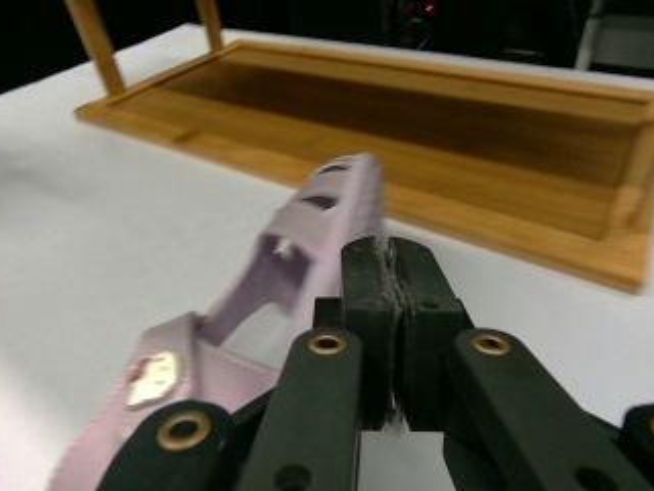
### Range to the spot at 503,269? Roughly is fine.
The spot at 503,269 appears at a camera distance of 219mm.

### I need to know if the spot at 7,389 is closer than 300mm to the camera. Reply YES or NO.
YES

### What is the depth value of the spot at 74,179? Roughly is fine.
In camera coordinates, the spot at 74,179 has a depth of 335mm.

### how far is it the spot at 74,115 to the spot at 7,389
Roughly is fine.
Measured in 3D, the distance from the spot at 74,115 to the spot at 7,389 is 311mm.

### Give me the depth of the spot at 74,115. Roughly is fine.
Along the camera's viewing axis, the spot at 74,115 is 424mm out.

